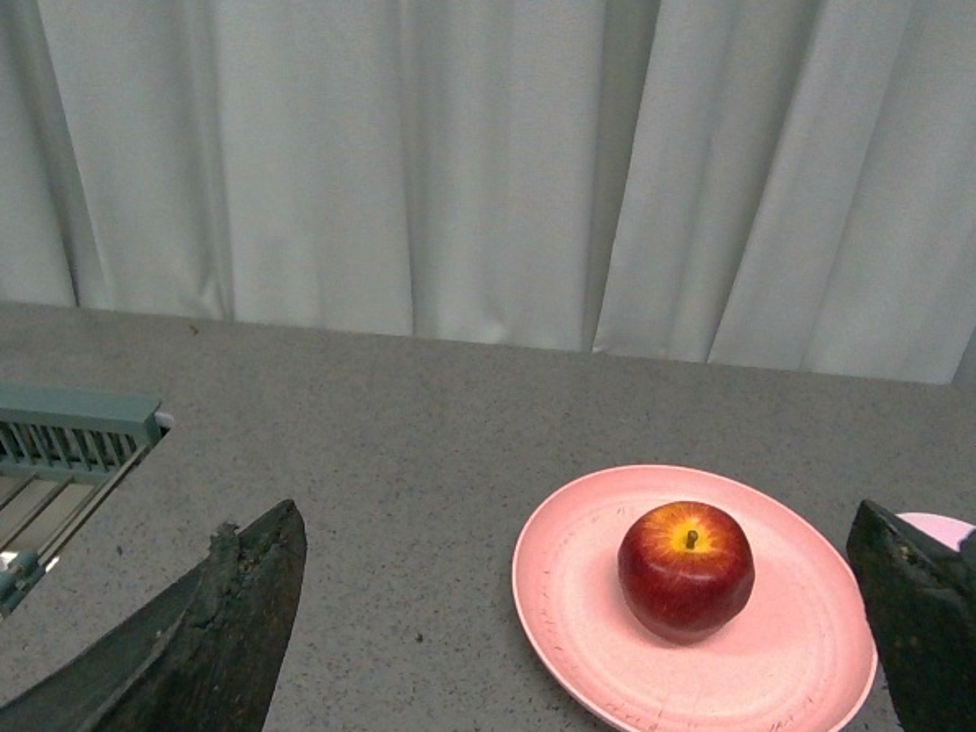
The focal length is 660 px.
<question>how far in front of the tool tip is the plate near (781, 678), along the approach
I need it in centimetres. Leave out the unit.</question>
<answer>17.6</answer>
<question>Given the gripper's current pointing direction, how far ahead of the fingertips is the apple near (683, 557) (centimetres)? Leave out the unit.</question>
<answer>20.3</answer>
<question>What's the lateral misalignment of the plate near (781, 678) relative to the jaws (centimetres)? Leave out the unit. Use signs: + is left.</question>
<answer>-15.4</answer>
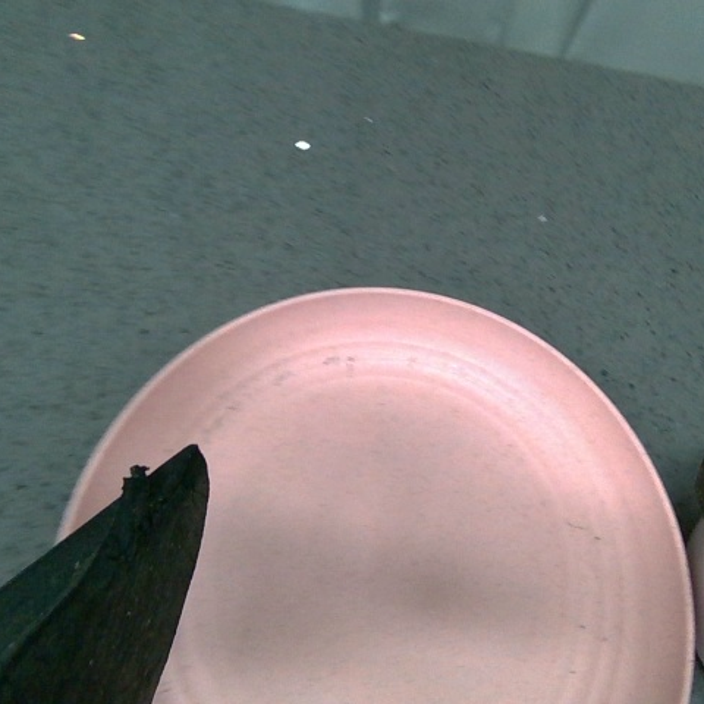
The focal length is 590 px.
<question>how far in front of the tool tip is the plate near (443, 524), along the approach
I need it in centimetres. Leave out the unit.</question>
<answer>9.4</answer>
